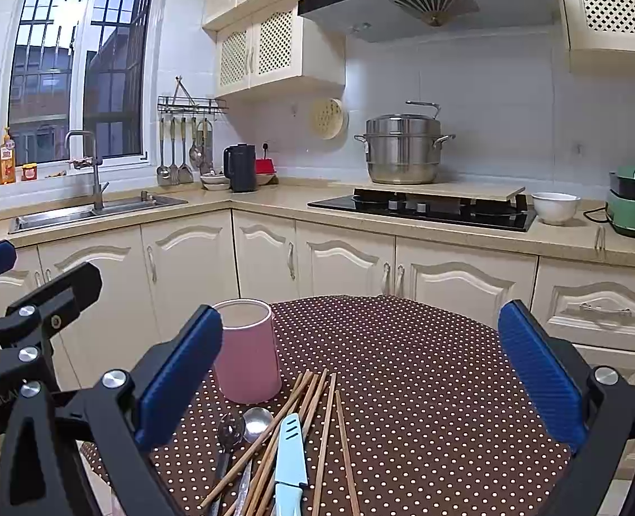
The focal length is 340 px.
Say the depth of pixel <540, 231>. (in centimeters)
Roughly 76.2 cm from the viewpoint.
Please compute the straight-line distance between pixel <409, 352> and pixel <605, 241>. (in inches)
My estimate is 23.3 in.
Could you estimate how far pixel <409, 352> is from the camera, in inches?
18.6 in or so.
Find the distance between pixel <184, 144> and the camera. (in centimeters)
The camera is 175.9 cm from pixel <184, 144>.
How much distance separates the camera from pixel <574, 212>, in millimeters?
Roughly 758 mm.
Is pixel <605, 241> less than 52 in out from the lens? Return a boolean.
True
